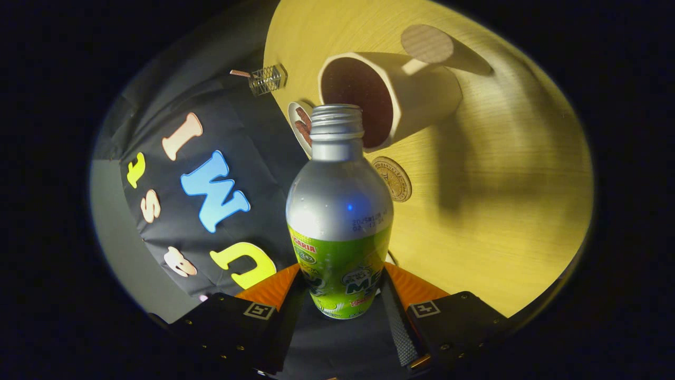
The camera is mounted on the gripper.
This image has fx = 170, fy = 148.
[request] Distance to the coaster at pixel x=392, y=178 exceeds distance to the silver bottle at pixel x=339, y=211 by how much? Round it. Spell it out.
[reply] Twenty-five centimetres
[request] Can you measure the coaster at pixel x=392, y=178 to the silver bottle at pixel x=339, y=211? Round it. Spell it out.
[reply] Twenty-eight centimetres
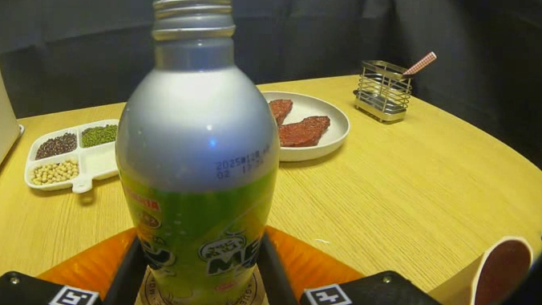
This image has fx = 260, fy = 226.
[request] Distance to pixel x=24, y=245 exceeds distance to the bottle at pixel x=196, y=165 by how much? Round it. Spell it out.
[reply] Eight centimetres
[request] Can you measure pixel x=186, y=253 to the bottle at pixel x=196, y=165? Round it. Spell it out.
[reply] Five centimetres
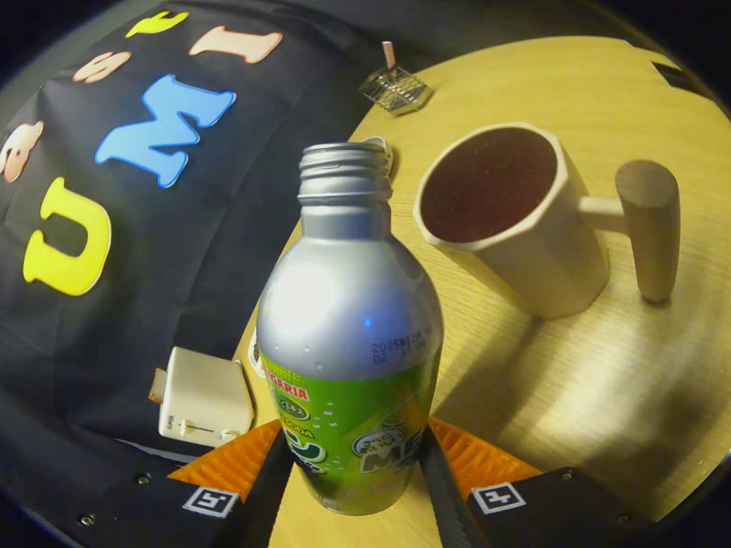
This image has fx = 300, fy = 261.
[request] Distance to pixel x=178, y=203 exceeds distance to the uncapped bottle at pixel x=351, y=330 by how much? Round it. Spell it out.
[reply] Fifty-four centimetres
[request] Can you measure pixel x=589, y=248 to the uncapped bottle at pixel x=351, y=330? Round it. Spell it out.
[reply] Twelve centimetres
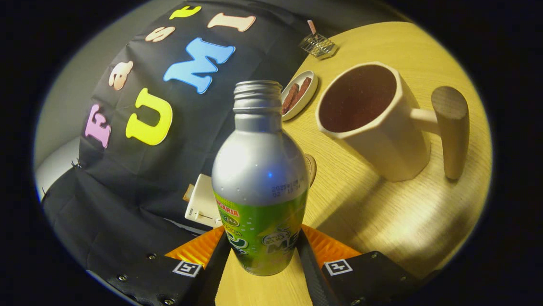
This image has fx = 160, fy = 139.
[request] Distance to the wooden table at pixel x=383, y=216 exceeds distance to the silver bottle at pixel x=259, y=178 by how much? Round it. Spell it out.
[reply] Six centimetres
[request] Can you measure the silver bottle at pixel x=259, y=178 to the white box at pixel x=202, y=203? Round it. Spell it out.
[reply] Forty-five centimetres
